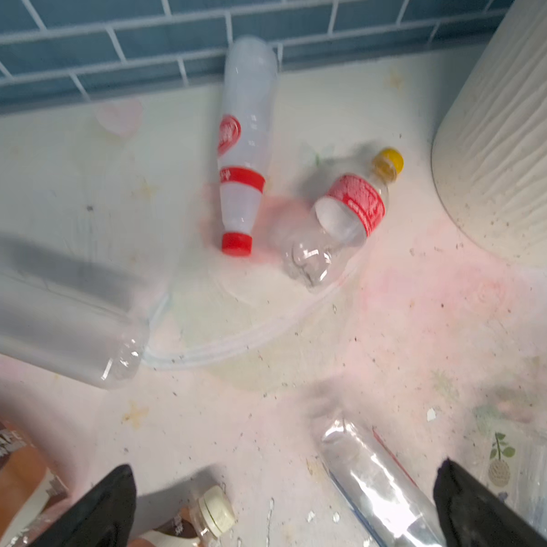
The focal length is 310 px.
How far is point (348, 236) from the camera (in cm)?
29.0
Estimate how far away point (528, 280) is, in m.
0.343
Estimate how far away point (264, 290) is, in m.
0.319
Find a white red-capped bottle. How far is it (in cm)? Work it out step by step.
Pixel: (251, 61)
Endpoints: (234, 255), (254, 37)
Apparent size = √((254 - 234)² + (255 - 37)²) = 219 px
Physical size ≈ 22.5 cm
Depth = focal length · physical size / apparent size = 310 · 22.5 / 219 = 31.8 cm
